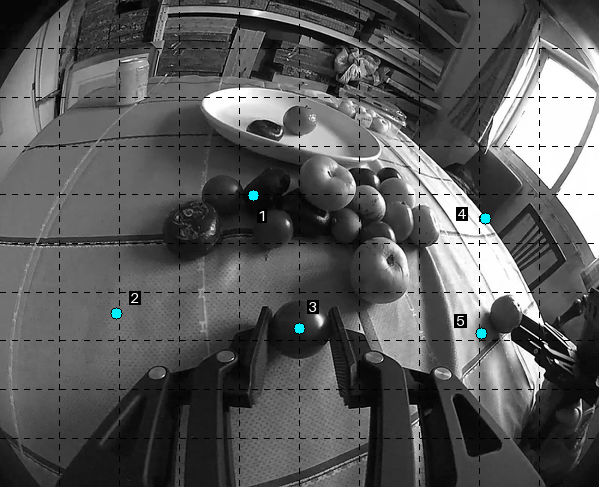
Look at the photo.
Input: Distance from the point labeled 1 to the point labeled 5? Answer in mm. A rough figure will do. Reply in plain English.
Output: As the crow flies, the point labeled 5 to the point labeled 1 is 263 millimeters.
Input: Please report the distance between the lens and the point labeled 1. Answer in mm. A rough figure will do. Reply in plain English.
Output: The scene depth at the point labeled 1 is 165 millimeters.
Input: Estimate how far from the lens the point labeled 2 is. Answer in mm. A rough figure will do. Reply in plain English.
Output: From the viewpoint of this photo, the point labeled 2 is 100 millimeters away.
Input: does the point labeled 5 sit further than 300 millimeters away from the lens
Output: no
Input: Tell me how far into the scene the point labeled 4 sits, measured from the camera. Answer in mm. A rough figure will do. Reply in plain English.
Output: Relative to the camera, the point labeled 4 sits at a depth of 1024 millimeters.
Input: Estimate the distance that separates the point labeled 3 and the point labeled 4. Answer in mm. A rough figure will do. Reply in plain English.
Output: The distance of the point labeled 3 from the point labeled 4 is about 1453 millimeters.
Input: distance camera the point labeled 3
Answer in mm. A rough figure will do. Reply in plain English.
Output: The camera's distance to the point labeled 3 comes out to 104 millimeters.
